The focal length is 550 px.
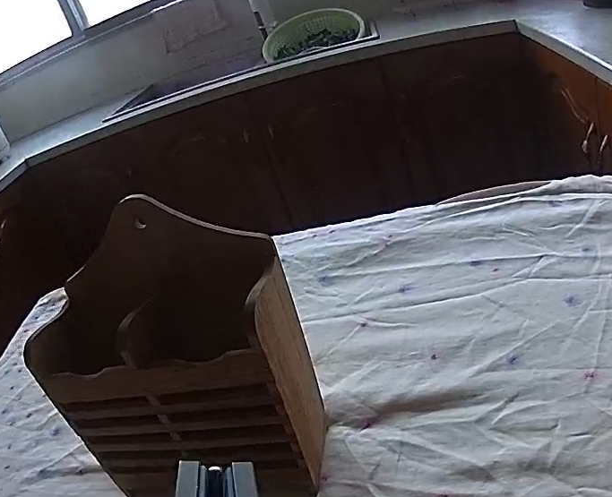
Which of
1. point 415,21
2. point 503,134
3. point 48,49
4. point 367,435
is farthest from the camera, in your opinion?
point 48,49

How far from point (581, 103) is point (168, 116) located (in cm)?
100.8

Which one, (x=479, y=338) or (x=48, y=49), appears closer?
(x=479, y=338)

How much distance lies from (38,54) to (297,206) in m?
1.40

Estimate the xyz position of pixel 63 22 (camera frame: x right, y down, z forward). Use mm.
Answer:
(-953, -980, 2010)

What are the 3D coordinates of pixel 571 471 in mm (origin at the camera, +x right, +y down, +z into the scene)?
(159, 119, 275)

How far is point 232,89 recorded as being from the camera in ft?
4.48

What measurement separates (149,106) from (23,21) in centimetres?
109.9

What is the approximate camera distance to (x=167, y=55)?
6.146 feet

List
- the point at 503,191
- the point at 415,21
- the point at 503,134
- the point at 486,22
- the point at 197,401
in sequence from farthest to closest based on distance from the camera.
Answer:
the point at 415,21 > the point at 503,134 > the point at 486,22 > the point at 503,191 > the point at 197,401

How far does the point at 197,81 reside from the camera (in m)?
1.71

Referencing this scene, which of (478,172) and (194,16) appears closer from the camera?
(478,172)

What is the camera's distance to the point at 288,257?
0.56 meters

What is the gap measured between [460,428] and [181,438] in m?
0.17

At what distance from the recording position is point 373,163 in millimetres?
1434

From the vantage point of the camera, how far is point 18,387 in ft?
1.66

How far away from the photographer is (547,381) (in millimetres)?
340

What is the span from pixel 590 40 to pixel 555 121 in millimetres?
266

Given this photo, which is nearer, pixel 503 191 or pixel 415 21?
pixel 503 191

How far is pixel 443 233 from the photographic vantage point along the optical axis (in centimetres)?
52.9

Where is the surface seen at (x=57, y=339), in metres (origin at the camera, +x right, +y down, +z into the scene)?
(-0.151, 0.054, 0.310)

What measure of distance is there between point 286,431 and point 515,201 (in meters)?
0.38

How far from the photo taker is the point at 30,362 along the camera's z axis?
0.940 feet
